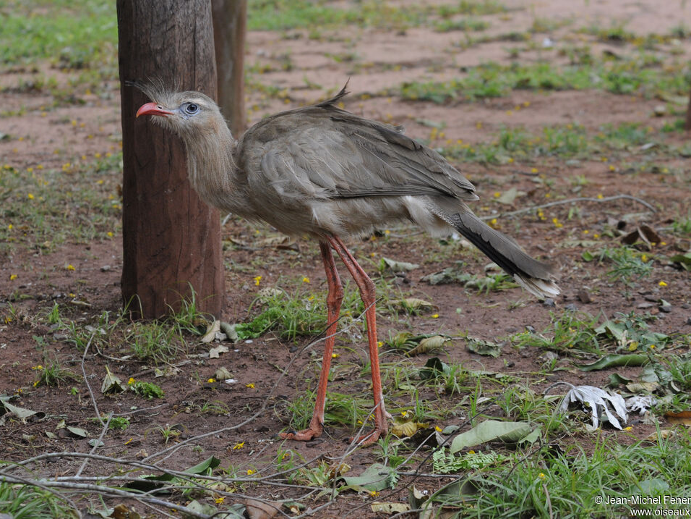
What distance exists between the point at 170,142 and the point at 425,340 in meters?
1.65

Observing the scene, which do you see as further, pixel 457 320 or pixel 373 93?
pixel 373 93

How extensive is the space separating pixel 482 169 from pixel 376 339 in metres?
6.43

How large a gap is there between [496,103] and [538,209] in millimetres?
5390

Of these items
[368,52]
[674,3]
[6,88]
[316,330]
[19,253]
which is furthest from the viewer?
[674,3]

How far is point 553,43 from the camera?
68.6 feet

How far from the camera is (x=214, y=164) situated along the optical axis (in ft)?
21.3

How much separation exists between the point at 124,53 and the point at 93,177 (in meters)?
4.60

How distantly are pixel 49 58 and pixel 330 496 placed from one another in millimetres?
14188

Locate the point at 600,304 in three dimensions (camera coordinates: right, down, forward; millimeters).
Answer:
(1440, 253, 8480)

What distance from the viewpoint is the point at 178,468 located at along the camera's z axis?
229 inches

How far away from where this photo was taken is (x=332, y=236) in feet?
21.2

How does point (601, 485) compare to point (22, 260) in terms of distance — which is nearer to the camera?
point (601, 485)

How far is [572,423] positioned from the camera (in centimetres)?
614

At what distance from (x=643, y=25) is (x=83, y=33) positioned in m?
8.49

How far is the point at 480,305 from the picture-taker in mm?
8682

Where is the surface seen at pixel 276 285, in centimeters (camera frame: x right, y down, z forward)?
(-41, 16, 897)

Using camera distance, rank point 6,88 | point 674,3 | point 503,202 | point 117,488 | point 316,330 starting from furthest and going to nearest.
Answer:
point 674,3, point 6,88, point 503,202, point 316,330, point 117,488

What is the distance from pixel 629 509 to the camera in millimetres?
4955

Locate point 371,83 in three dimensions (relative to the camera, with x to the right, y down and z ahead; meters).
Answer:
(0.31, -2.10, 17.95)

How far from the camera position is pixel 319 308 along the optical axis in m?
8.35

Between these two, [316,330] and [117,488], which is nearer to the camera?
[117,488]

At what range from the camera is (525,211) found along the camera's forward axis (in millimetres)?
10917
